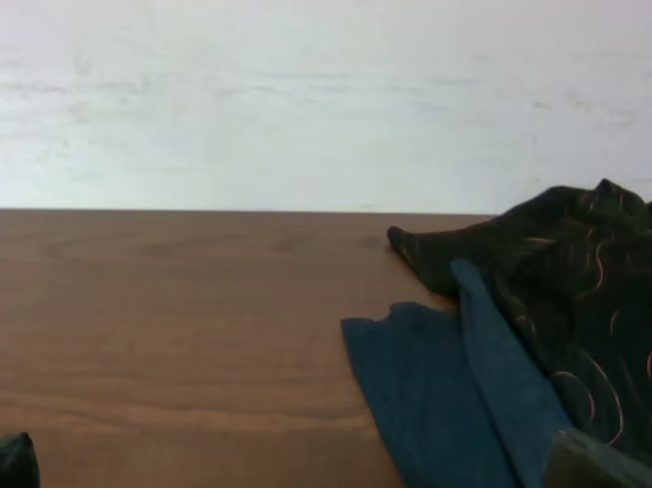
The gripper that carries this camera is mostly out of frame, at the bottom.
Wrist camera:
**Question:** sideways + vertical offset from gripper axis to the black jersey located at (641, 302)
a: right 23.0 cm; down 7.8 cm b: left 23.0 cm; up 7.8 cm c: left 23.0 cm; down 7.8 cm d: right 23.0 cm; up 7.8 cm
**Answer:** a

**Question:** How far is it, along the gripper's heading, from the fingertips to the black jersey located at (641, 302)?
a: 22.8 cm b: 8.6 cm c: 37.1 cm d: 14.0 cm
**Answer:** a

